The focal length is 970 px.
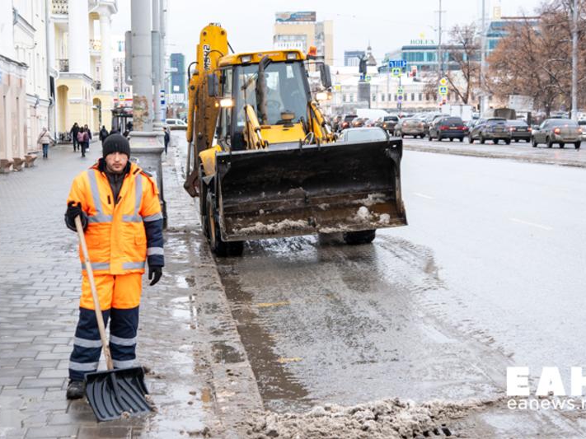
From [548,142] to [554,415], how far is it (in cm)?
4470

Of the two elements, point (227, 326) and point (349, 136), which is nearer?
point (227, 326)

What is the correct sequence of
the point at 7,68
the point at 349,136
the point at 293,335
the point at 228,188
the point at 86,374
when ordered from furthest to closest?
1. the point at 7,68
2. the point at 349,136
3. the point at 228,188
4. the point at 293,335
5. the point at 86,374

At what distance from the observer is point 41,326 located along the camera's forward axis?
8.22 metres

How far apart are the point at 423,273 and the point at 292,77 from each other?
460 centimetres

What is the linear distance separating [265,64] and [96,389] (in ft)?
29.1

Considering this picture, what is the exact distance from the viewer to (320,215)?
12.6 meters

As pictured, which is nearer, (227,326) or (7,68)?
(227,326)

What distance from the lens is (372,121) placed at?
71.0 m

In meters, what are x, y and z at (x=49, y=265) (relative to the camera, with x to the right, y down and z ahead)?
(-2.96, 0.56, 11.77)

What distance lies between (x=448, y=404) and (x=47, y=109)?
2207 inches

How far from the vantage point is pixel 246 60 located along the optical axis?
14272mm

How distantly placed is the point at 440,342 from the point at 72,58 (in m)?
68.0

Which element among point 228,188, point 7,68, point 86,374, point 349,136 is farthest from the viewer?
point 7,68

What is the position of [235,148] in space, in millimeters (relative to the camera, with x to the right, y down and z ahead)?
(-849, -1043, 14240)

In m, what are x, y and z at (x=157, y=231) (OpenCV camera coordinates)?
(-0.88, 0.08, 6.32)

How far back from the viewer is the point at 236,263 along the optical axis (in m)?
12.4

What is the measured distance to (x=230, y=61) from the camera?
564 inches

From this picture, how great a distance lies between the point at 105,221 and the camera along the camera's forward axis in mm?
6126

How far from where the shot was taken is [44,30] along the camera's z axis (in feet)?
185

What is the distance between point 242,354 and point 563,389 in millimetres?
2481

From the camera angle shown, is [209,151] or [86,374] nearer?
[86,374]

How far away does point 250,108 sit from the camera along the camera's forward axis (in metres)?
14.0
